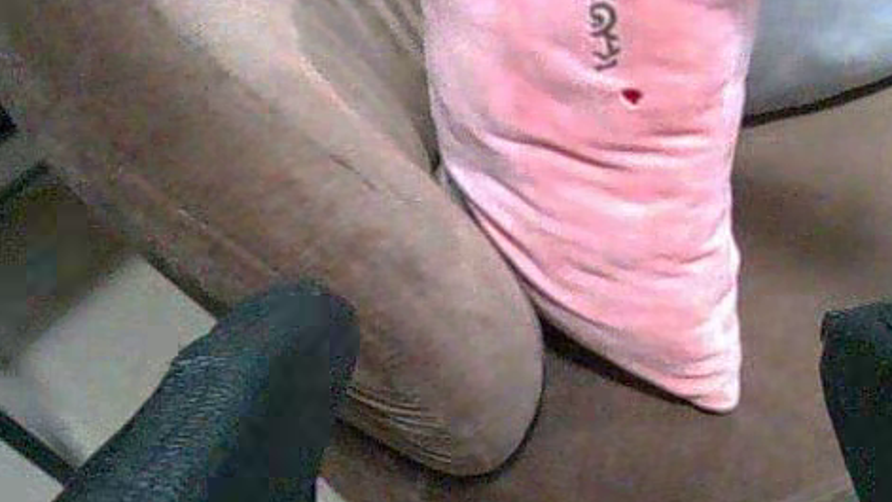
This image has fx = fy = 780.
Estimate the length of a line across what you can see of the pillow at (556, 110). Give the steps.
True size ~ 18.4 cm
Opposite edges: (432, 110), (741, 110)
Size in pixels = 741 - 432 = 309 px
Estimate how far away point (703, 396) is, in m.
0.504
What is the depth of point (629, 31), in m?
0.376
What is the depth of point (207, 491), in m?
0.062
